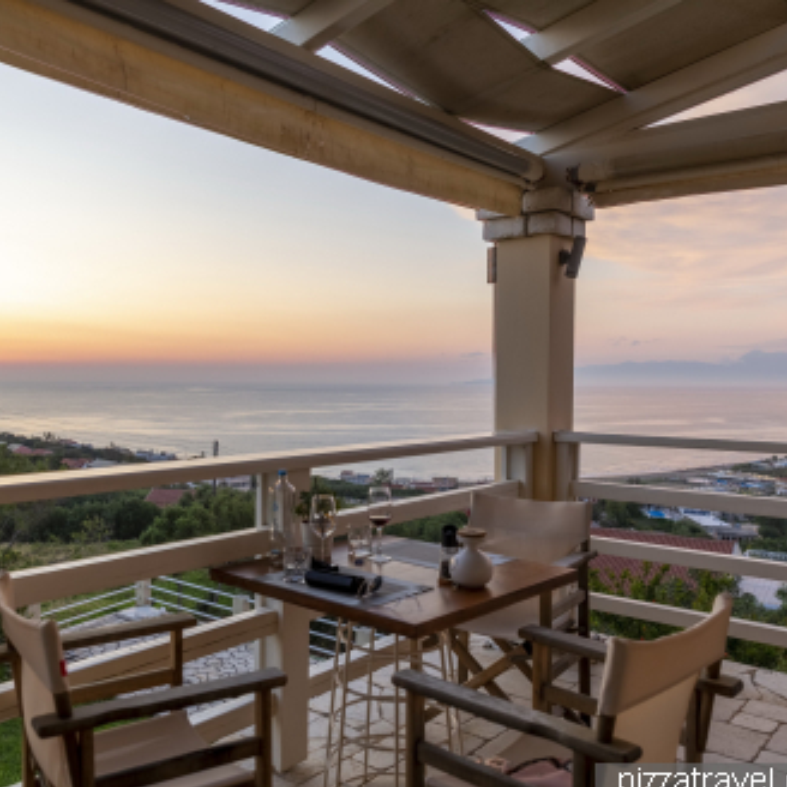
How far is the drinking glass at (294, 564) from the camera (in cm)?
252.3
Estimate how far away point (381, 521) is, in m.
2.693
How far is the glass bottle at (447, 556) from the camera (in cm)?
250.4
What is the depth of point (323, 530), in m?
2.541
